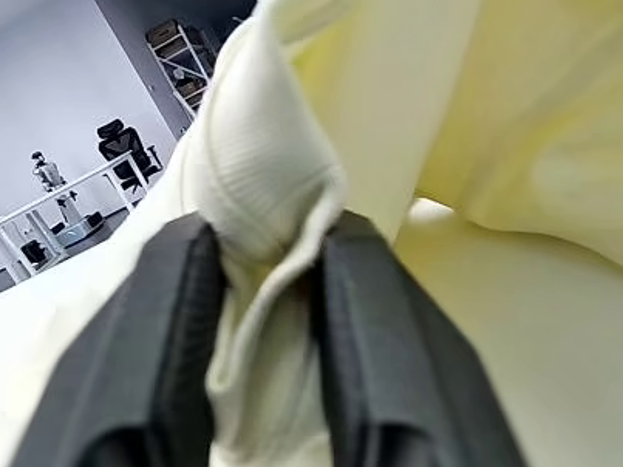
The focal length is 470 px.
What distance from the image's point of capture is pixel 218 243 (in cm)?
7.6

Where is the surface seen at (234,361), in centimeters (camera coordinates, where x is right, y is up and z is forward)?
(-1.2, -2.0, 7.3)

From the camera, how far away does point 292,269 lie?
0.073 meters

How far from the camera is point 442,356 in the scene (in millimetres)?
63

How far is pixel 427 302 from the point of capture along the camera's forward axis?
66mm

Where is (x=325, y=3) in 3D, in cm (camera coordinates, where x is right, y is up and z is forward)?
(0.2, 3.9, 7.8)

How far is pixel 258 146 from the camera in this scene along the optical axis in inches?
2.96

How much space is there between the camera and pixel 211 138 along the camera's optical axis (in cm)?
7.9

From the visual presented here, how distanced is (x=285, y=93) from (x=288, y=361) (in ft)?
0.142

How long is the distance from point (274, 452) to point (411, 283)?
0.118 ft

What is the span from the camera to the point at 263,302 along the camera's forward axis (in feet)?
0.240

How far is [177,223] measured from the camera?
7.7 centimetres

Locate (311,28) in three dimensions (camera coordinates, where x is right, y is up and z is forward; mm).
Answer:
(0, 36, 79)

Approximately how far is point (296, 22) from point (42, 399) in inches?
2.64

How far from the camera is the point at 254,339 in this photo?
74 mm
